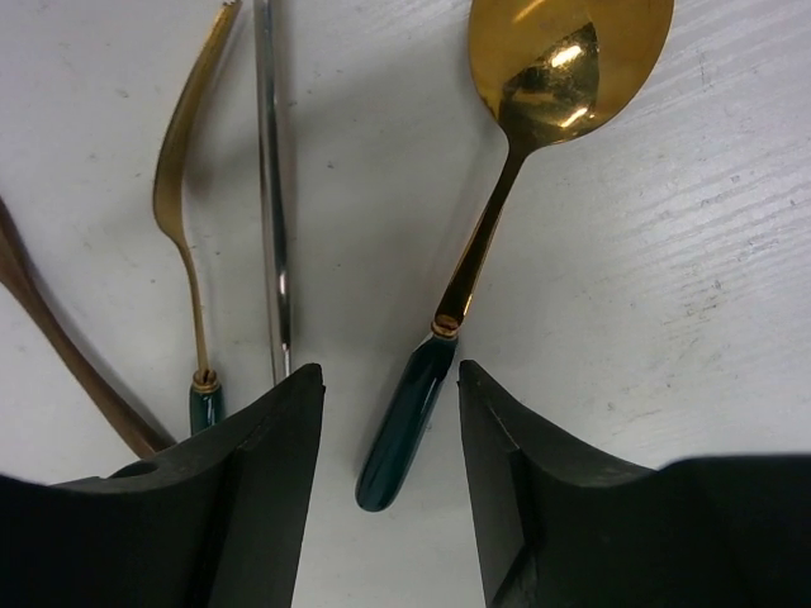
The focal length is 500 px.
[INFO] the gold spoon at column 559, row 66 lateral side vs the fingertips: right
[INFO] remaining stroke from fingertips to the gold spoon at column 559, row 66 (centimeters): 3
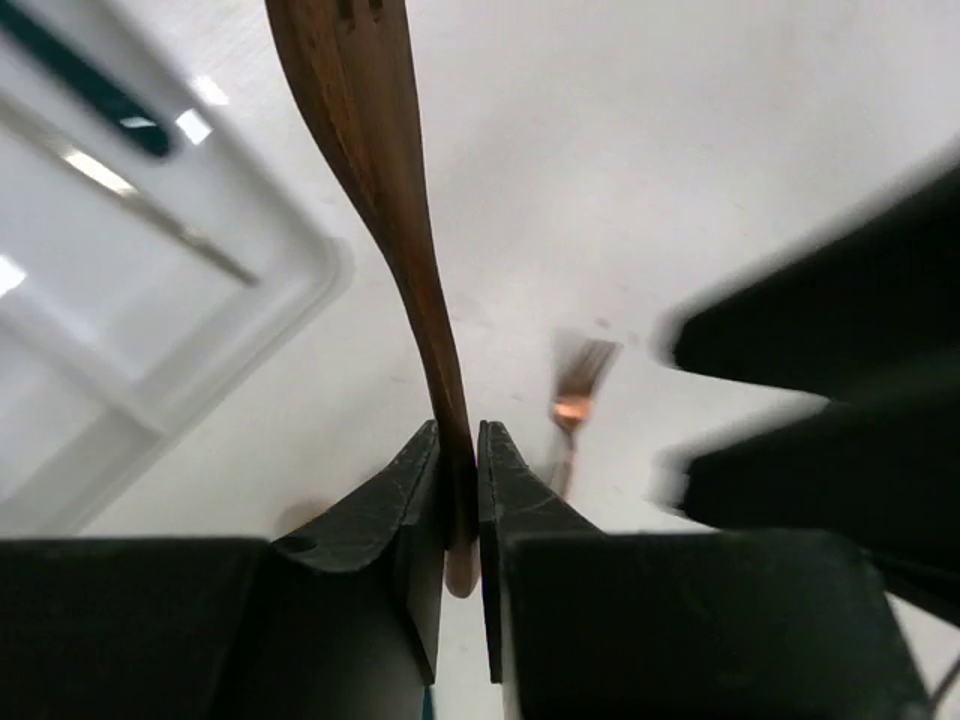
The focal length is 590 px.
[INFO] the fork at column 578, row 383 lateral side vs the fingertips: right
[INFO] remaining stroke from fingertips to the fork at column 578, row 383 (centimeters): 14
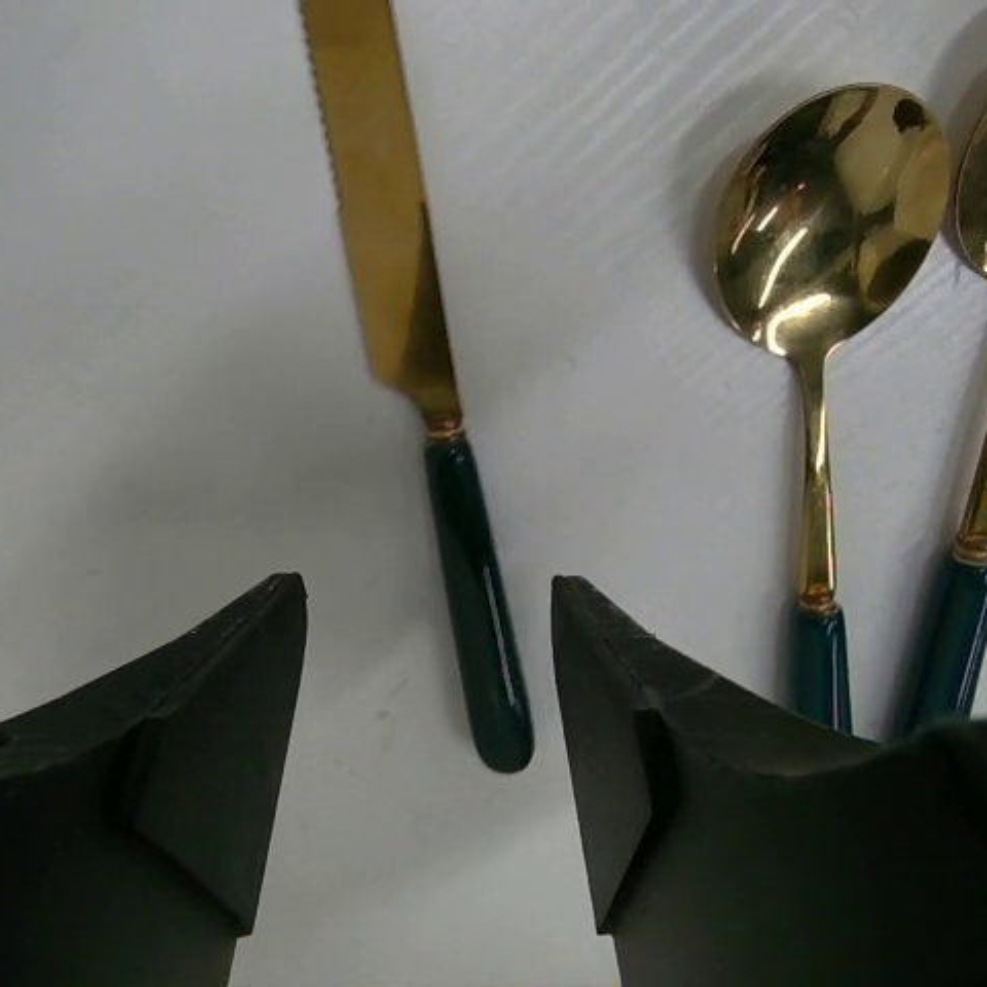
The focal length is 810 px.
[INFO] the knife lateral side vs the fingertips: left
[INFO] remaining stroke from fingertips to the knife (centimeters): 6
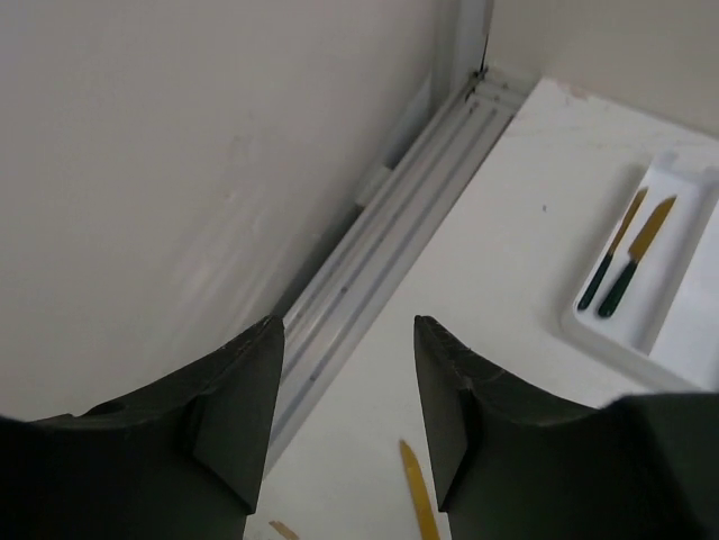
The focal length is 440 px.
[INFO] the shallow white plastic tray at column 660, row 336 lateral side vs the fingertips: right
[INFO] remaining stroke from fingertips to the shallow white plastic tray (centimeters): 15
